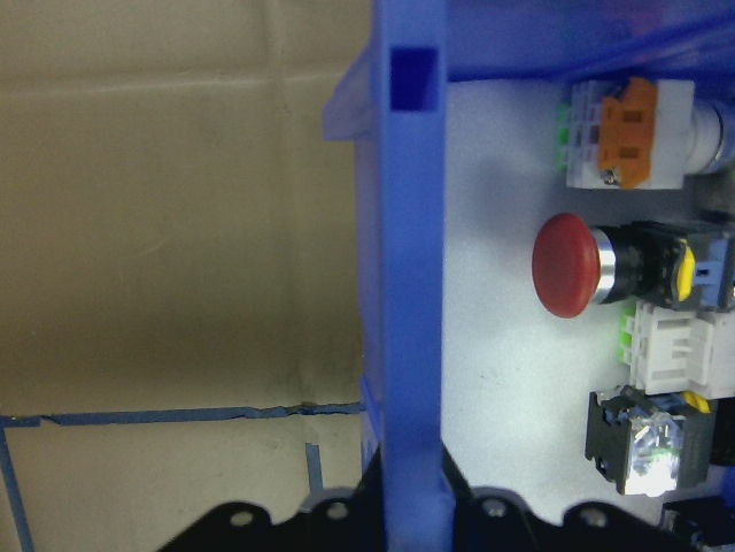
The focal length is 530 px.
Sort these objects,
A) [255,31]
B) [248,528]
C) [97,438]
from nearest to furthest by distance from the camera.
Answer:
[248,528]
[255,31]
[97,438]

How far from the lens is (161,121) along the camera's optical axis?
0.343m

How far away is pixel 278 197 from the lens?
0.353 metres

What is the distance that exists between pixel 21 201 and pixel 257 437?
231mm

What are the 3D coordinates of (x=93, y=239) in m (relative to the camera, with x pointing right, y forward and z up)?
(-0.190, 0.362, 0.024)

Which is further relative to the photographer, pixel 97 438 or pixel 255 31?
pixel 97 438

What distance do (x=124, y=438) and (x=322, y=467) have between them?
0.489 feet

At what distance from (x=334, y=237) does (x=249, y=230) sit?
57 millimetres

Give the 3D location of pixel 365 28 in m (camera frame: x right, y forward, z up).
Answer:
(-0.004, 0.327, 0.152)

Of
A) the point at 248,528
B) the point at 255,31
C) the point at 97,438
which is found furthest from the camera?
the point at 97,438

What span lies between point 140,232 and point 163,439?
156 millimetres

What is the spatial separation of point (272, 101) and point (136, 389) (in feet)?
0.745

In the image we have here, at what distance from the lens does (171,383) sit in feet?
1.264

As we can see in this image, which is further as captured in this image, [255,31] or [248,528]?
[255,31]

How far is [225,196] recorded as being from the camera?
0.353 meters

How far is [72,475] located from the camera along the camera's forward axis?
0.405 metres

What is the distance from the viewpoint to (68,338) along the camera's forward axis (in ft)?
1.244

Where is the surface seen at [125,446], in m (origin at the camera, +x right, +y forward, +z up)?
(-0.185, 0.398, -0.129)

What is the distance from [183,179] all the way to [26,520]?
0.991ft

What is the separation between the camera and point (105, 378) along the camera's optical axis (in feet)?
1.265

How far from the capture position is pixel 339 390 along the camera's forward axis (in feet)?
1.258

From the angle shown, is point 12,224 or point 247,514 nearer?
point 247,514

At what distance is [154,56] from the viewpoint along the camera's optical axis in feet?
1.097
